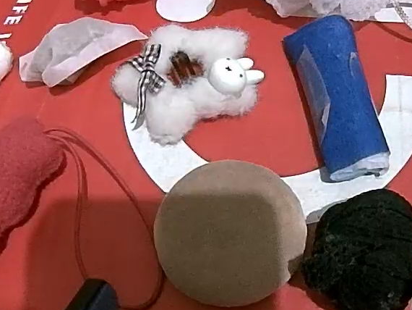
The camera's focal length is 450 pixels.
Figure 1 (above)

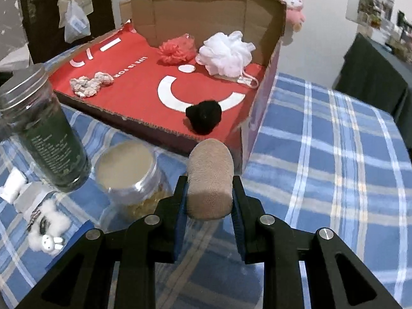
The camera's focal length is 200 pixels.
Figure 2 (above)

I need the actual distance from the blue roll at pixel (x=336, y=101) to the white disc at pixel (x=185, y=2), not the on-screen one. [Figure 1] 10.9 centimeters
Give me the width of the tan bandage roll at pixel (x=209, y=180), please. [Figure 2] 2.5 centimeters
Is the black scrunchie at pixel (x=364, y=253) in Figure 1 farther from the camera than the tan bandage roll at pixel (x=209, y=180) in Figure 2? Yes
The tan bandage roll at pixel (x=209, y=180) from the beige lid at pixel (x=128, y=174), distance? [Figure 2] 4.5 centimeters
